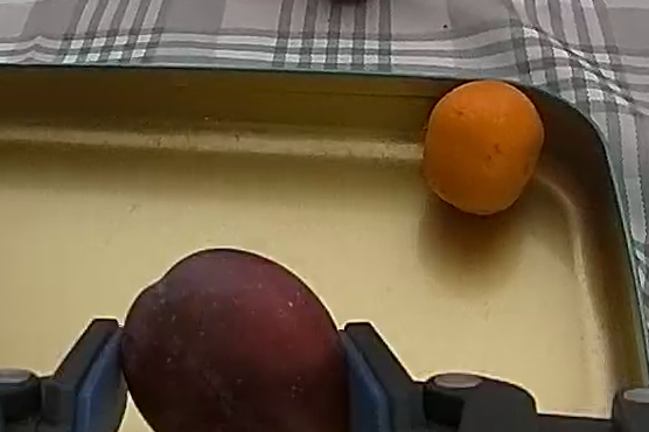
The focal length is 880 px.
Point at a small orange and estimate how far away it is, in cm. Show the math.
Position in the image: (481, 146)
Edges: (465, 214), (498, 80)
Size in pixels = sqrt((498 - 465)**2 + (214 - 80)**2) = 138 px
Real size ~ 4.5 cm
Depth = focal length * real size / size in pixels = 880 * 4.5 / 138 = 28.7 cm
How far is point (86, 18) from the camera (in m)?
0.40
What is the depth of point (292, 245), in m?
0.29
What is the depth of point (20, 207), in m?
0.32
